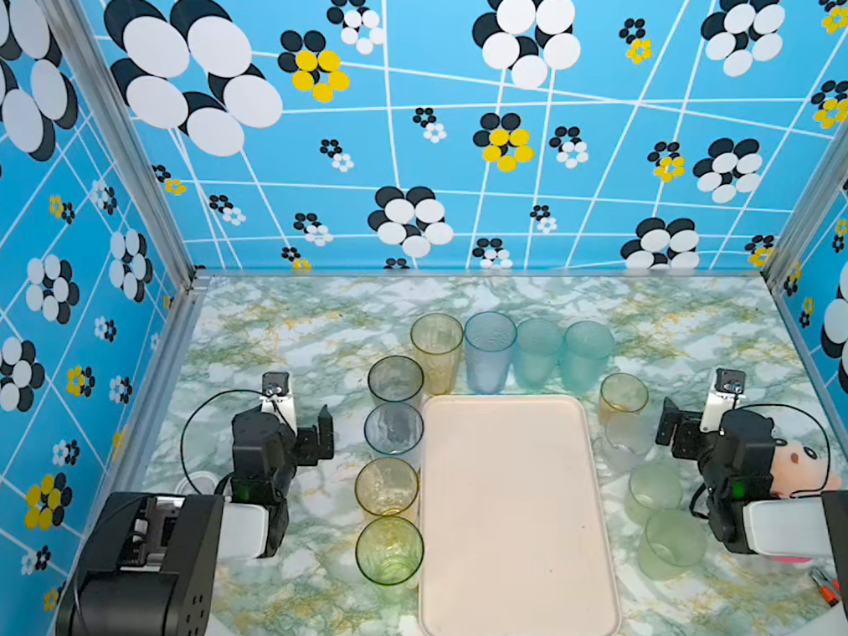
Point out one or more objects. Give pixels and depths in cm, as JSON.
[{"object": "pale green glass", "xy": [671, 541], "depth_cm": 88.8}, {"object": "green glass left column", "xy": [390, 552], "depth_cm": 84.4}]
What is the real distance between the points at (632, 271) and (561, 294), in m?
0.18
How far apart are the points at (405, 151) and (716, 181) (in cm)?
55.9
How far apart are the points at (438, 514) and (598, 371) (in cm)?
34.5
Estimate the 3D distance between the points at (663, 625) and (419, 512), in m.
0.36
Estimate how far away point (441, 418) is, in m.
1.02
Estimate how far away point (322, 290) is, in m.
1.21
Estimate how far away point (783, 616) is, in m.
0.82
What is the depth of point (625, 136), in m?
1.04
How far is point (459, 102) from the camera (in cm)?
99.8
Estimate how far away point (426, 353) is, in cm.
93.9
